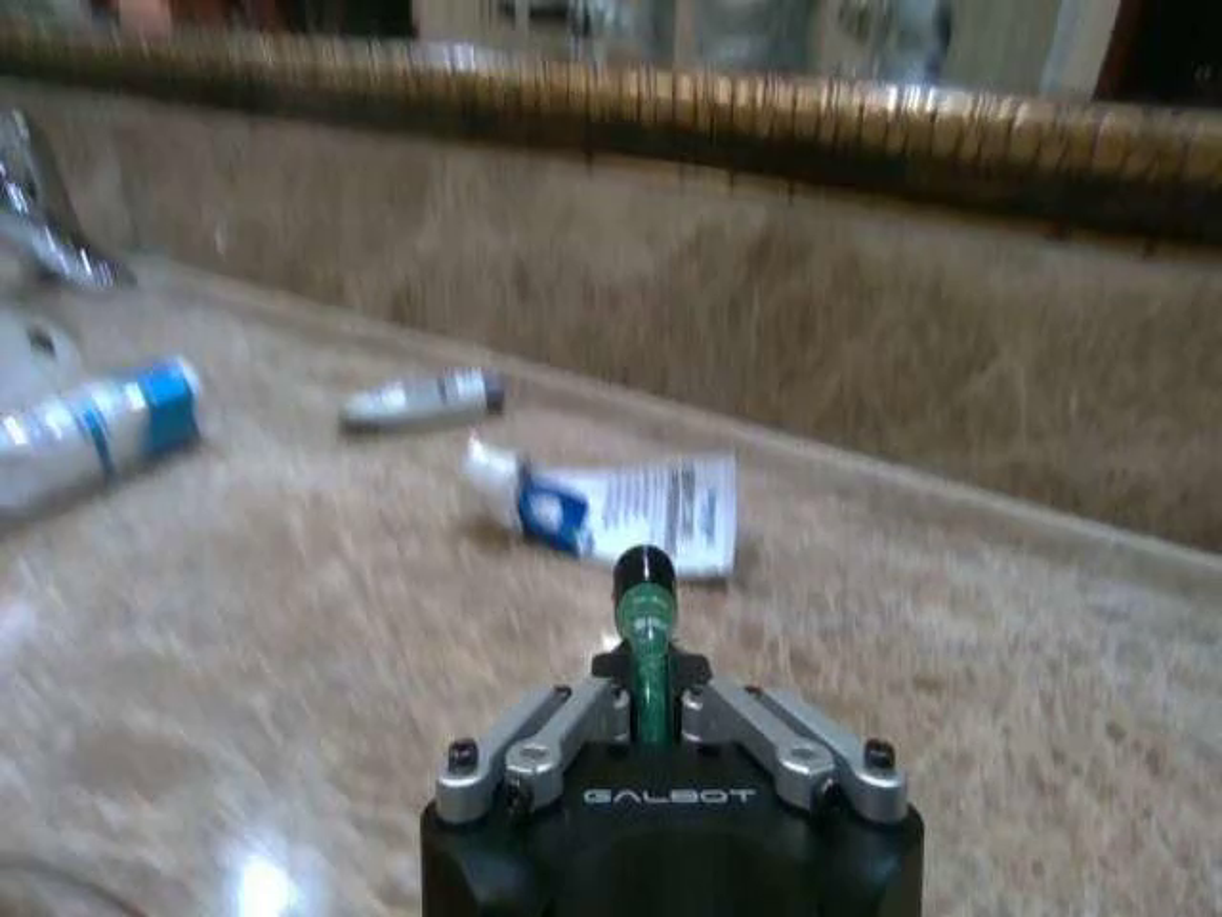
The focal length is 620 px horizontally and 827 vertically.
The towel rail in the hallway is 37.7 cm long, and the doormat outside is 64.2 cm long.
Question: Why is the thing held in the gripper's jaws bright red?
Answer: It isn't red; it's green with a black end.

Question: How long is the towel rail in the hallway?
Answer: The towel rail in the hallway is 37.7 cm long.

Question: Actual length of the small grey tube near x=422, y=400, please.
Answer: ~4.4 in.

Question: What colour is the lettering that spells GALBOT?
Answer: The GALBOT lettering is white.

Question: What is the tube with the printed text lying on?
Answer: It is lying on the mottled beige stone-look surface.

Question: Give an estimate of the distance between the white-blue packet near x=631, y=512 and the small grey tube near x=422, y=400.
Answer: ~6.9 in.

